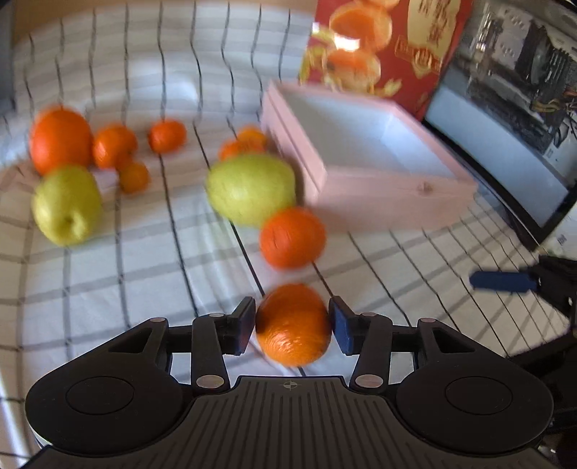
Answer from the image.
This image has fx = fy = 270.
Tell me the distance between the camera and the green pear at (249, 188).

Its depth is about 180 millimeters.

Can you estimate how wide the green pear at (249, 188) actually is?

The green pear at (249, 188): about 66 millimeters.

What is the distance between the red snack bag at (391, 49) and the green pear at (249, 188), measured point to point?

Estimated: 320 millimeters.

